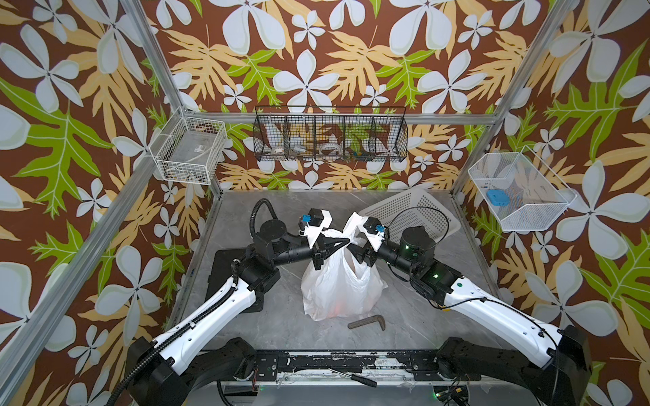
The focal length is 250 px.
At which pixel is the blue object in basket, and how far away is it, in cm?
(498, 197), 84.1 cm
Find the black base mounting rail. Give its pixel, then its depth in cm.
(424, 360), 77.6 cm
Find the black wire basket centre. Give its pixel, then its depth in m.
(299, 133), 1.009 m
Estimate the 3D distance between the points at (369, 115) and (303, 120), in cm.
24.8
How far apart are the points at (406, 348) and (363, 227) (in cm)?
48.3
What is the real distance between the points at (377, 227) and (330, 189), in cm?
72.8
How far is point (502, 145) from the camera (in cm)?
95.6
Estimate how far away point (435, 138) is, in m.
1.034
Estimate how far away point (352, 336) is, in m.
0.815
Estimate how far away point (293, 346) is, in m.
0.797
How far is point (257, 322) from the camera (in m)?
0.841
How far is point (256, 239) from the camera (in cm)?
51.1
